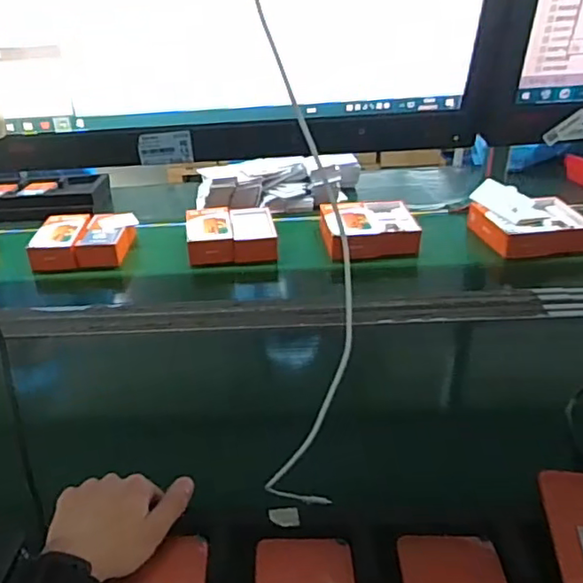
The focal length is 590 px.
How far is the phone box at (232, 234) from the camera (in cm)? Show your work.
Endpoints: (185, 239), (277, 235)
Actual size ≈ 21.2 cm
Size in the image = √((277 − 185)² + (239 − 235)²) = 92 px
Distance from the camera = focal length × actual size / size in the image = 590 × 21.2 / 92 = 136.0 cm
